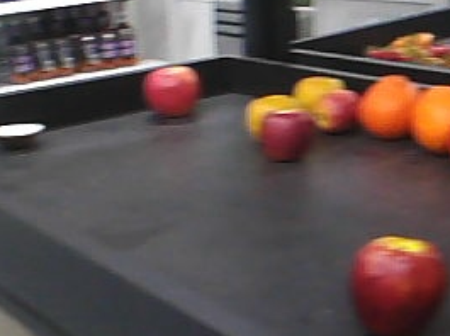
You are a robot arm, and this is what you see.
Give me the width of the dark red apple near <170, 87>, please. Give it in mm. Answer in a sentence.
The dark red apple near <170, 87> is roughly 100 millimeters across.
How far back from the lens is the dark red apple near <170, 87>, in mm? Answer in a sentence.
The dark red apple near <170, 87> appears at a camera distance of 1436 millimeters.
